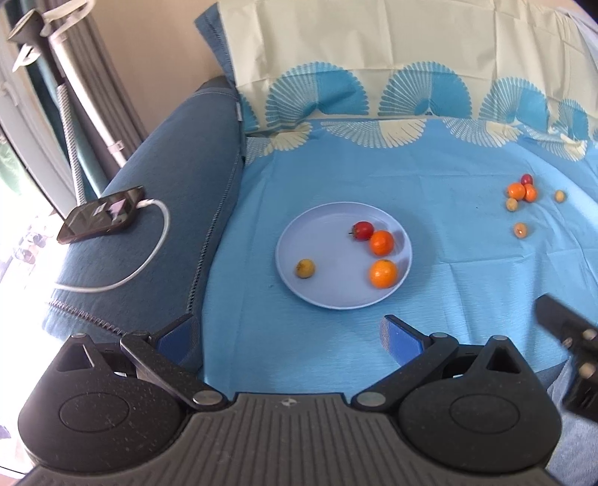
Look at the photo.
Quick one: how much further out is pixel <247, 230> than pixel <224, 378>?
approximately 16 cm
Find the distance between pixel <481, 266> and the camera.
approximately 35 cm
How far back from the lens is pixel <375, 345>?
approximately 32 cm
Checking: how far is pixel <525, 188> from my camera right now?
approximately 41 cm
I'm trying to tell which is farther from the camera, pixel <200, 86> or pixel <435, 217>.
pixel <200, 86>
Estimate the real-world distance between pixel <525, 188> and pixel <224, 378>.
approximately 63 cm
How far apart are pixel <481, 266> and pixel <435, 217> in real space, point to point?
approximately 12 cm
